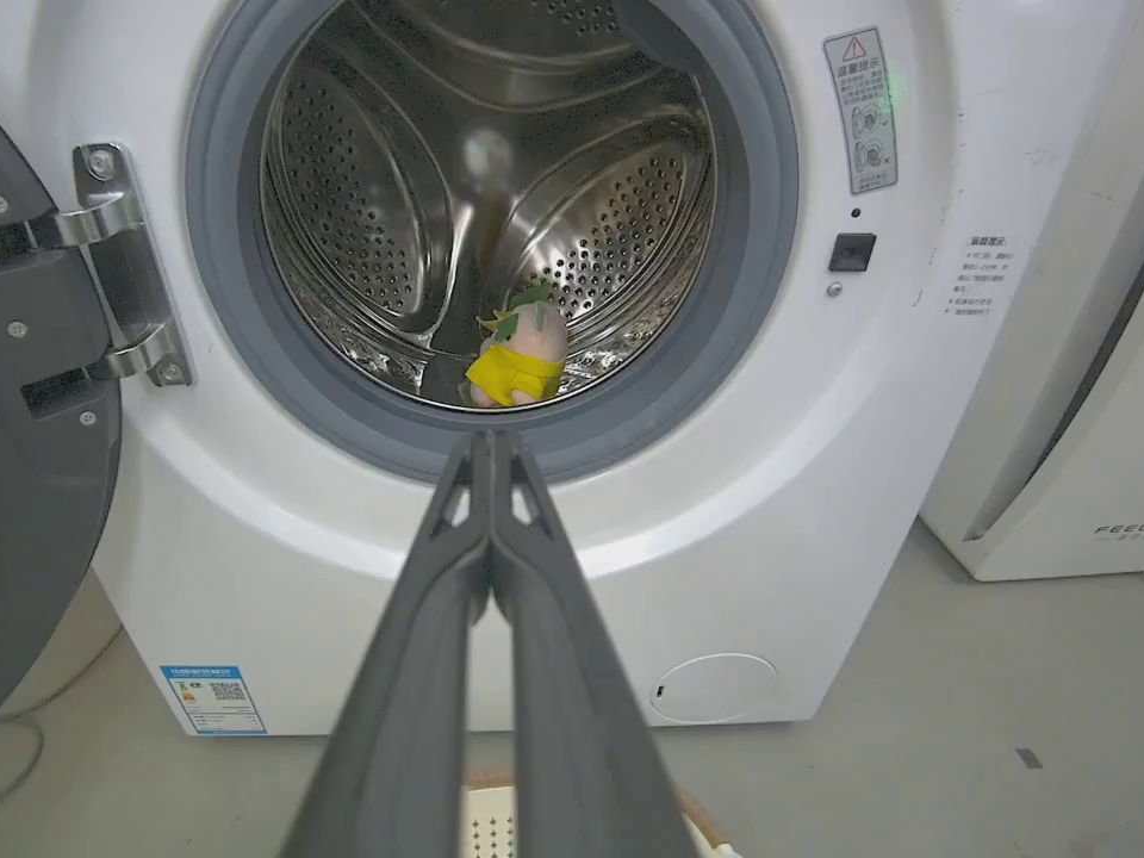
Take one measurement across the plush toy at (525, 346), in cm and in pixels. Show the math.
Real size ≈ 8.1 cm
Endpoints: (482, 346), (566, 346)
Size in pixels = 566 - 482 = 84 px
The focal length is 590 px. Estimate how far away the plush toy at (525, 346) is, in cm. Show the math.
Distance = focal length · real size / size in pixels = 590 · 8.1 / 84 = 56.9 cm
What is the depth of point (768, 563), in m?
0.44
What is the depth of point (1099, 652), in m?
0.64
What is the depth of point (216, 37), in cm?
27.7
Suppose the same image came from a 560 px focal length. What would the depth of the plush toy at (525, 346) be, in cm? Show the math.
Distance = focal length · real size / size in pixels = 560 · 8.1 / 84 = 54.0 cm
